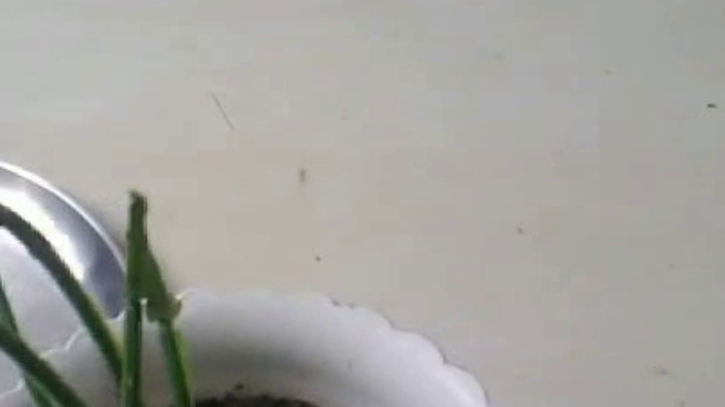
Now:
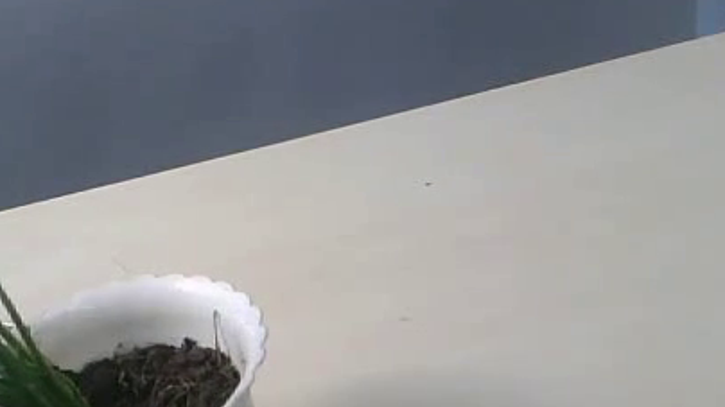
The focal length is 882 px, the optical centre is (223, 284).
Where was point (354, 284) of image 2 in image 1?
[580, 268]
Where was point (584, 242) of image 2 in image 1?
out of view
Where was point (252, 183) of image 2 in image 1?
[430, 19]
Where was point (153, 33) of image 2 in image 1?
out of view
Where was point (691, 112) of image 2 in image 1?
out of view
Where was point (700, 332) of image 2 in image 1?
out of view
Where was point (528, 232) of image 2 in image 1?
out of view
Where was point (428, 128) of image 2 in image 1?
out of view
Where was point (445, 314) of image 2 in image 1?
out of view
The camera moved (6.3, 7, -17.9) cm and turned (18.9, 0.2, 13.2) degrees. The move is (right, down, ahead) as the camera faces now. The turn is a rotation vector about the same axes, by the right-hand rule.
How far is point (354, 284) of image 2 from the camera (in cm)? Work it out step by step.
Match in image 1: (580, 268)
Lens distortion: small
Without the rotation = (580, 268) rotated by (-18.9, -0.2, -13.2) degrees = (609, 479)
Shift in x = 609 - 354 = 255 px
Pixels from centre = 609 - 223 = 386 px
Depth = (focal length · move right - pixels from centre · move ahead) / shift = (882 · 6.3 - 386 · (-17.9)) / 255 = (5556.6 - (-6909.4)) / 255 = 12466 / 255 = 48.9 cm
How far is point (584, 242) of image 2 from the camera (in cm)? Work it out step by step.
Match in image 1: out of view, so can't triangulate
Depth by eye ≈ 46.9 cm
